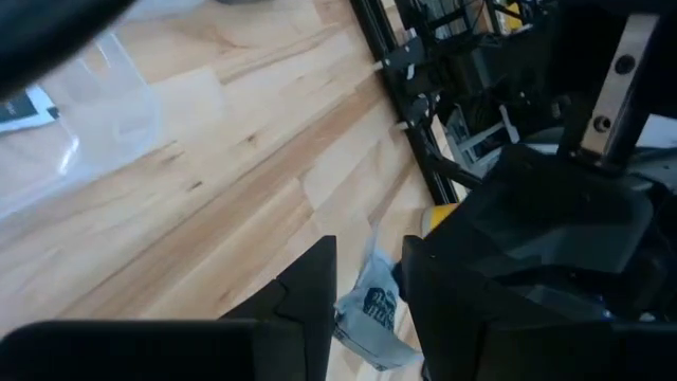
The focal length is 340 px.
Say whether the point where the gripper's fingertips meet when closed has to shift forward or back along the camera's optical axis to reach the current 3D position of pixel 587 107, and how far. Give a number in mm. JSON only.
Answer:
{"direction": "forward", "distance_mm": 20}

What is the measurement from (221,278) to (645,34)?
0.281 meters

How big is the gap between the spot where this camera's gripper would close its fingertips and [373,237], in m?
0.358

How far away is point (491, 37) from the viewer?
1.607 feet

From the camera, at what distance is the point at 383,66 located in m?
0.553

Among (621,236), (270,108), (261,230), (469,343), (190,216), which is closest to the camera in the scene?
(469,343)

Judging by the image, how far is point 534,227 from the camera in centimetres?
12.9

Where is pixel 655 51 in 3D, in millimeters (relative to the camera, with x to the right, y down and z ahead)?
(102, -46, 110)

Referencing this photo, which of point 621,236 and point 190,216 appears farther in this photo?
point 190,216

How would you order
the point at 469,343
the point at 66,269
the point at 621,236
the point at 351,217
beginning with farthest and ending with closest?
the point at 351,217, the point at 66,269, the point at 621,236, the point at 469,343

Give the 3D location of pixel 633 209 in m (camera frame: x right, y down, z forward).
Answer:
(0.099, 0.005, 0.115)

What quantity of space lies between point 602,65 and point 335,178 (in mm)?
315

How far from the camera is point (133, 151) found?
0.783 ft

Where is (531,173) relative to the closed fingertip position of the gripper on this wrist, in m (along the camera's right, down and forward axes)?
(0.067, -0.027, 0.028)

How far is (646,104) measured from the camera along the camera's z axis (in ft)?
0.387

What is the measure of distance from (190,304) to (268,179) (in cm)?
13.2

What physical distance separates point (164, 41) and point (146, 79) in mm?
40

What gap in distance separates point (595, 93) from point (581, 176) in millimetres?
32

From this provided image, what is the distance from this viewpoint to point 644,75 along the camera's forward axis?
0.114 meters

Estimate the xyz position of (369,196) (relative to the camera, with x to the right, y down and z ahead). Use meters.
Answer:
(0.040, 0.003, 0.475)

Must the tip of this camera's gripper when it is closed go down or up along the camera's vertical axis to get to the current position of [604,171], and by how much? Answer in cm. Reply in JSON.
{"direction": "up", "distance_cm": 2.7}

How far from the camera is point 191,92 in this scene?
0.930 ft

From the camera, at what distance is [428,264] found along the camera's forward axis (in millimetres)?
84

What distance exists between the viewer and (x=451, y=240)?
0.430 feet

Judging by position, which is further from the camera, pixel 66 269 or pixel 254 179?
pixel 254 179

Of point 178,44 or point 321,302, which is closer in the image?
point 321,302

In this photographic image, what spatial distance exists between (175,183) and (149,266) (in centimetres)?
6.3
